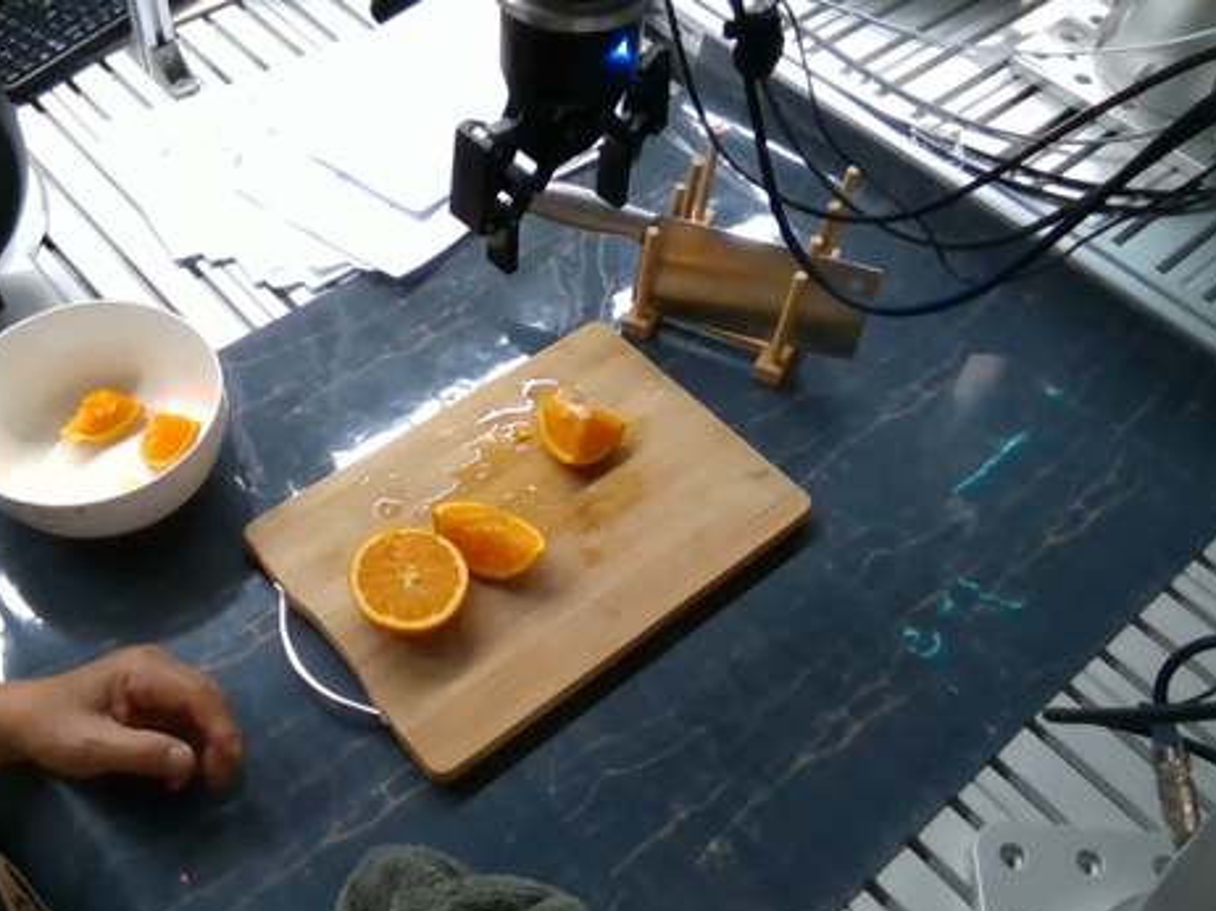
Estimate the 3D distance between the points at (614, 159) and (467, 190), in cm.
11.3
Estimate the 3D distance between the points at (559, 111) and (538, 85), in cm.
3.1
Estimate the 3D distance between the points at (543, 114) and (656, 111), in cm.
9.8
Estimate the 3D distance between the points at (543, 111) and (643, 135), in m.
0.104
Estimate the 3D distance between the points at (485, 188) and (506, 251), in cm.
6.2
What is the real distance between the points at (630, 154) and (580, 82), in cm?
10.9
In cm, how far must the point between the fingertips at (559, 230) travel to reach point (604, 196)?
4.3
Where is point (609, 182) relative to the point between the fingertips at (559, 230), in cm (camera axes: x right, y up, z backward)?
3.1, 3.1, -0.8
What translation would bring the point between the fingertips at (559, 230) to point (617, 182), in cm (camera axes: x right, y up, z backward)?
3.6, 3.0, -0.2
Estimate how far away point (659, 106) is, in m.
0.720
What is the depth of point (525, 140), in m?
0.661
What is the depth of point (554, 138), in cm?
66.8
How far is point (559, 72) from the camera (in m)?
0.624
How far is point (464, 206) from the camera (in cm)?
68.1
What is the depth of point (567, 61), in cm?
61.9
